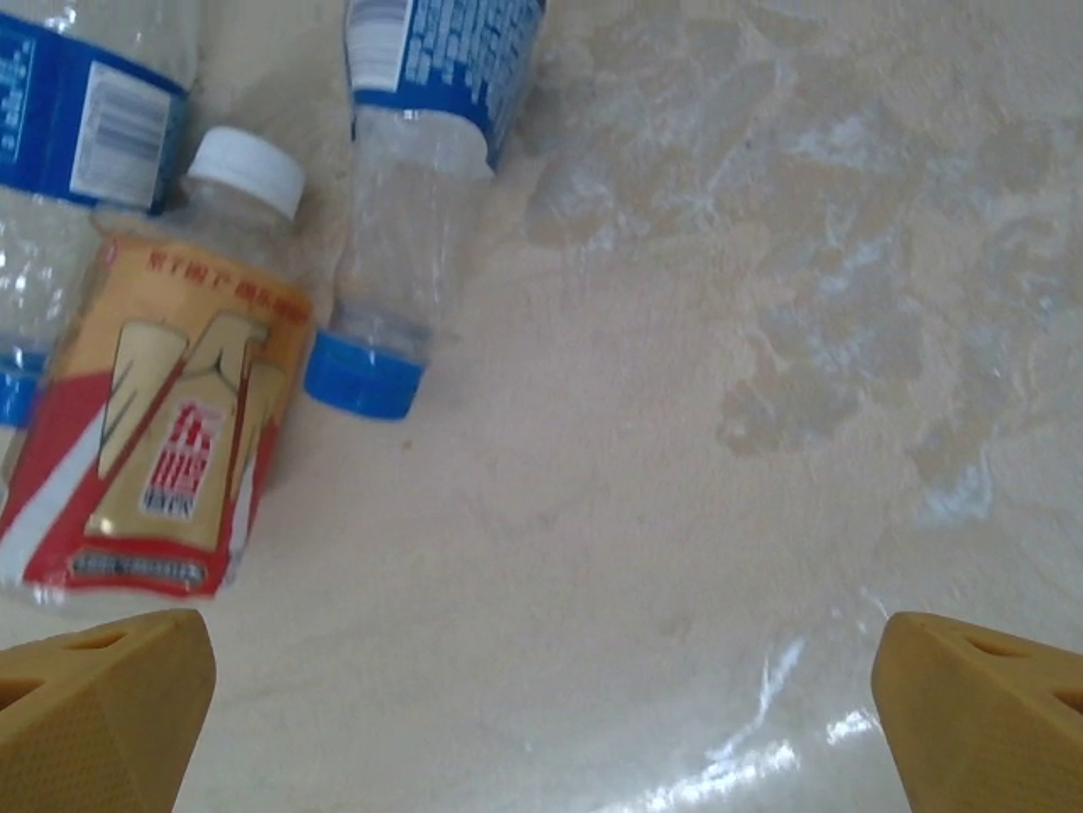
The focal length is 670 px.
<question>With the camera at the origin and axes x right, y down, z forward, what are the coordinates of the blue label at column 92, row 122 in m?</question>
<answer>(-0.118, -0.074, 0.175)</answer>
